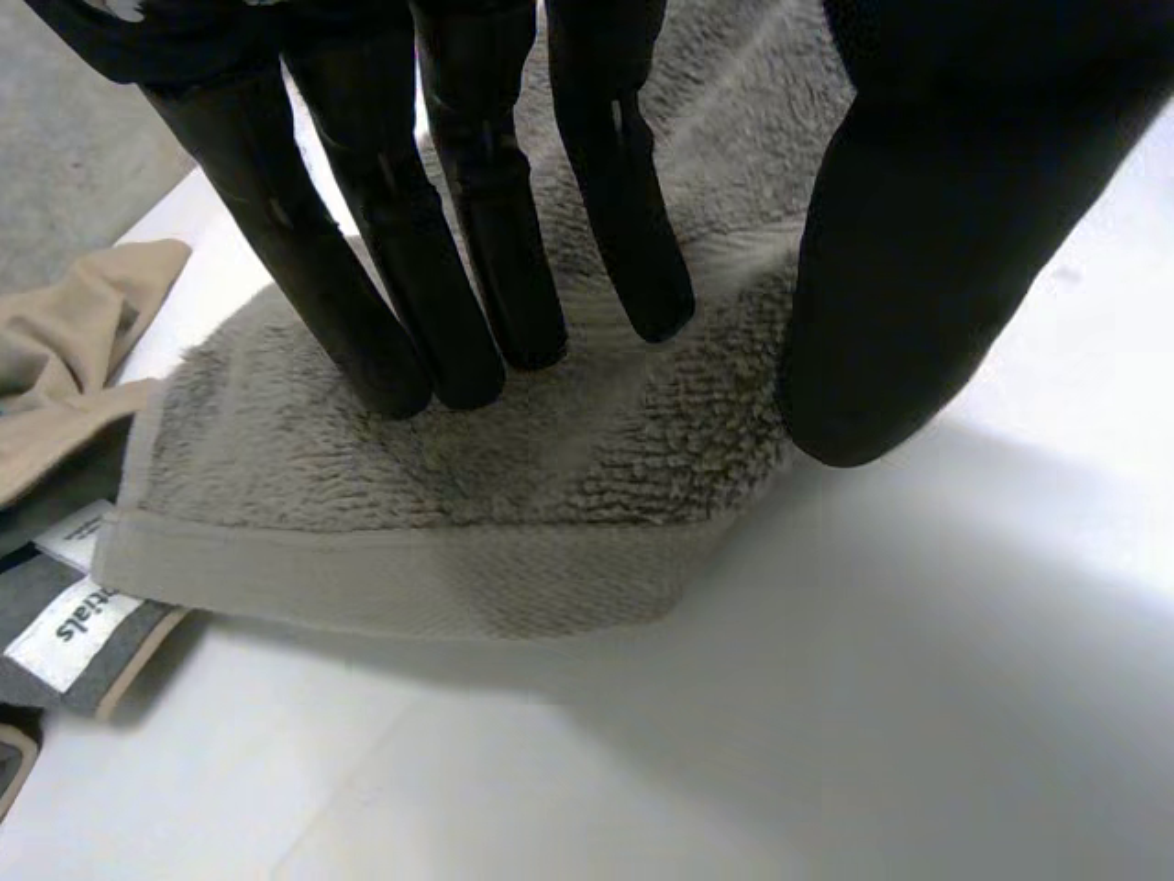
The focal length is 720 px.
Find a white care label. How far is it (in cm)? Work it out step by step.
Pixel: (79, 623)
Edge pixels: (47, 605), (99, 649)
Size in pixels = sqrt((99 - 47)^2 + (649 - 605)^2) = 68 px
Actual size: about 1.7 cm
Depth = focal length * actual size / size in pixels = 720 * 1.7 / 68 = 18.0 cm
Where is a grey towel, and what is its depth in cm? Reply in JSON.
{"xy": [364, 540], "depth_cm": 14.1}
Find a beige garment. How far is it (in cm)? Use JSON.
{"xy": [66, 331], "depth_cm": 32.4}
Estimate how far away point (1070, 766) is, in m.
0.113
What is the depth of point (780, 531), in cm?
14.8
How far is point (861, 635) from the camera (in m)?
0.132
